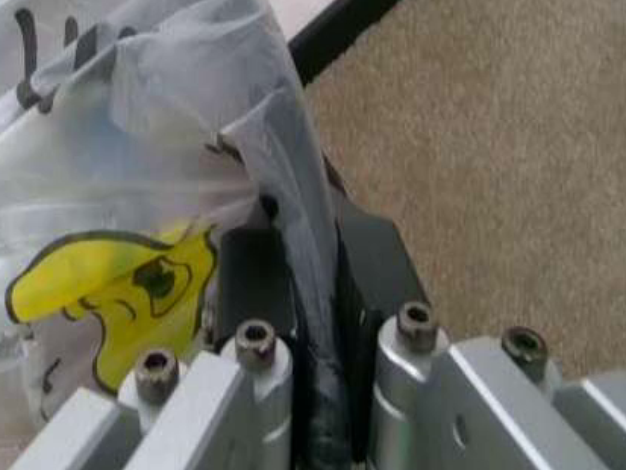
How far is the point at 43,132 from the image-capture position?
11.6cm

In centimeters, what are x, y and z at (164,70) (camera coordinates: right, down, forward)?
(-3.3, -2.8, 10.6)

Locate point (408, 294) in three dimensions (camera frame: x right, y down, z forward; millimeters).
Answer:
(18, 9, 99)

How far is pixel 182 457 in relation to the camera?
2.46 inches

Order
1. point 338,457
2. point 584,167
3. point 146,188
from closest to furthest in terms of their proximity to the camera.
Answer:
1. point 338,457
2. point 146,188
3. point 584,167

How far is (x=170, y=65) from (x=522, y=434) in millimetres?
84

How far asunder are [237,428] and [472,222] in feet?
1.26

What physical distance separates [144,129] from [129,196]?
1.6 centimetres

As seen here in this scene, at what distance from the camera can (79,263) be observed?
129 millimetres

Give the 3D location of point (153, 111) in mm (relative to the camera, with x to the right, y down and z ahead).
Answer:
(-38, -22, 111)

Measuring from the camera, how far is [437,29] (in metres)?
0.49

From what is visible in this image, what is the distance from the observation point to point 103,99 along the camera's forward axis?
113 mm

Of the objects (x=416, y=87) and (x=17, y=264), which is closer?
(x=17, y=264)

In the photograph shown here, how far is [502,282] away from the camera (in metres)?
0.41

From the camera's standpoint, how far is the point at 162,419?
67mm

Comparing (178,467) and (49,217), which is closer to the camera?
(178,467)

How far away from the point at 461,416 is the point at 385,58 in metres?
0.46

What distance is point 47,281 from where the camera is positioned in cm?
13.1

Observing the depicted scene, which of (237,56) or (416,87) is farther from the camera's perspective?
(416,87)

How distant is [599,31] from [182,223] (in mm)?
418

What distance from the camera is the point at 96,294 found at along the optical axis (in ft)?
0.44

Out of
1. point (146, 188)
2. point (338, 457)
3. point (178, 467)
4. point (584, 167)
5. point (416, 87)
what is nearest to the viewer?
point (178, 467)

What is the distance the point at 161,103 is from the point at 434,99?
40.1 centimetres
